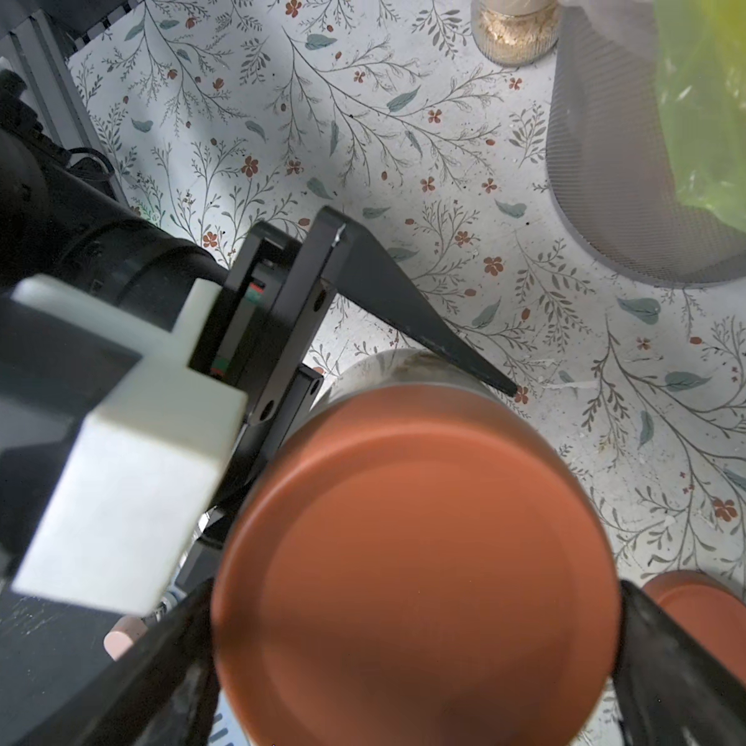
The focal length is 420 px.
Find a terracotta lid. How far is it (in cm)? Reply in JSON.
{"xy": [417, 602], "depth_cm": 8.2}
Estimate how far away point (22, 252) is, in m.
0.126
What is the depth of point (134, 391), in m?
0.070
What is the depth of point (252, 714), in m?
0.082
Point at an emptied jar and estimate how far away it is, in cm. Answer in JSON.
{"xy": [529, 32], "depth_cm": 34.7}
